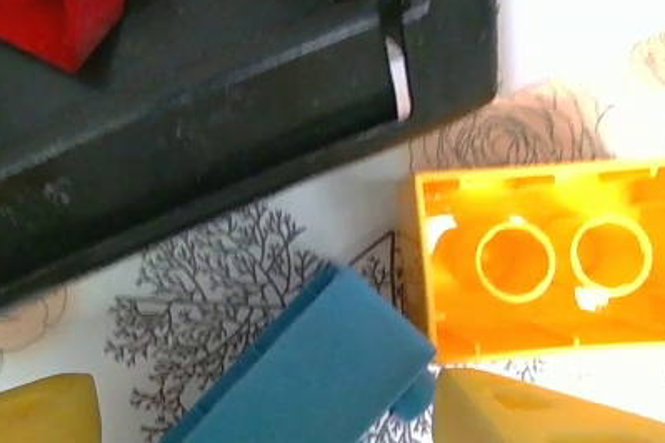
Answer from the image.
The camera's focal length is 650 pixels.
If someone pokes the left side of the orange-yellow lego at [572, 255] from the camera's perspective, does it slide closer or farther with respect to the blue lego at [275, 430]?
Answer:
farther
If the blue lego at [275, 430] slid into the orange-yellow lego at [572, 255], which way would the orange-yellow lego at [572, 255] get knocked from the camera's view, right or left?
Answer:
right
